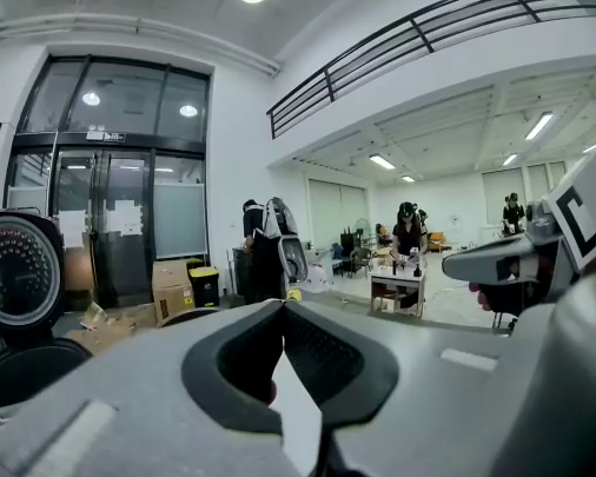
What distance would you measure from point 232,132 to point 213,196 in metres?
1.284

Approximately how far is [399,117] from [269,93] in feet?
9.564

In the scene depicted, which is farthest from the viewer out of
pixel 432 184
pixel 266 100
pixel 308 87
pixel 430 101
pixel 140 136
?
pixel 432 184

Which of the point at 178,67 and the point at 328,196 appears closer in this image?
the point at 178,67

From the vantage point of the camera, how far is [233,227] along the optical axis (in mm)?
2907

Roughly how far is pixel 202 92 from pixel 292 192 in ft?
9.470

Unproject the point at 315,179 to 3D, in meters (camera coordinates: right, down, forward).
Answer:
(0.447, -1.479, 4.327)

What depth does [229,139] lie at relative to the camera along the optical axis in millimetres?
2734

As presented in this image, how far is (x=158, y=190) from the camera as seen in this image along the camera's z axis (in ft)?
7.415

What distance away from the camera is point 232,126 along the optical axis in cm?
275.3

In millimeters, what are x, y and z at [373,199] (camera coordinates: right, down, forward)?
(2787, -1366, 6180)

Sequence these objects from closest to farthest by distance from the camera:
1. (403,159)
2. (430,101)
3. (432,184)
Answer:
(430,101)
(403,159)
(432,184)

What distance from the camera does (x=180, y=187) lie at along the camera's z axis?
2.507m

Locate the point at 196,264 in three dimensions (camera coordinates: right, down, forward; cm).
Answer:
(-173.8, 48.3, 278.4)

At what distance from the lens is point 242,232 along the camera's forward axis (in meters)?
3.013

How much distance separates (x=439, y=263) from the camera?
441.7 cm

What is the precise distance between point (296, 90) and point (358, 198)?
4.154 metres

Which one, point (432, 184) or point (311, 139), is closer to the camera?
point (311, 139)

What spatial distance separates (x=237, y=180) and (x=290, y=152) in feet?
3.460

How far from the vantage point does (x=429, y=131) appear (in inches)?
94.09

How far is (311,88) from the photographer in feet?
7.779

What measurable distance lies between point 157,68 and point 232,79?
155.9cm

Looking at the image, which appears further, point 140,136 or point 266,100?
point 266,100
